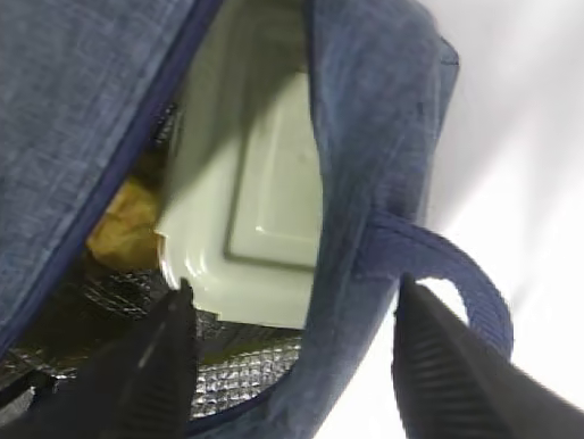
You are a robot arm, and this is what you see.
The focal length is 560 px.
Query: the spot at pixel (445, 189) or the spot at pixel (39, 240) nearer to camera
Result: the spot at pixel (39, 240)
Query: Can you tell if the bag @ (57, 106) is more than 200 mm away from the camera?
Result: no
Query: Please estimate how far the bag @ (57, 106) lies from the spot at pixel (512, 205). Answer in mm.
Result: 234 mm
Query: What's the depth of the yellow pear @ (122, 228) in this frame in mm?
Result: 276 mm
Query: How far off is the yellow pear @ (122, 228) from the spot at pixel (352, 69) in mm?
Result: 172 mm
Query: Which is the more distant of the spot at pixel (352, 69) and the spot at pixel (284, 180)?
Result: the spot at pixel (284, 180)
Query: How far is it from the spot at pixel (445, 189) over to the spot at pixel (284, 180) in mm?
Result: 112 mm
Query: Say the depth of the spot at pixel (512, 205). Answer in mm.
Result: 299 mm
